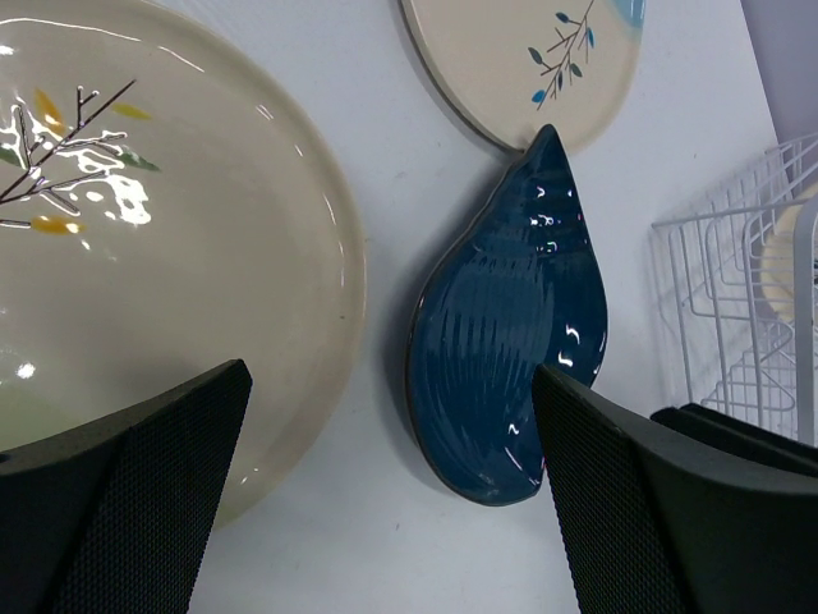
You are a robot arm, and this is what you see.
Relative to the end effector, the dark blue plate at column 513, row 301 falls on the right.
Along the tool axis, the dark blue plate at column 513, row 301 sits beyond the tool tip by 10.2cm.
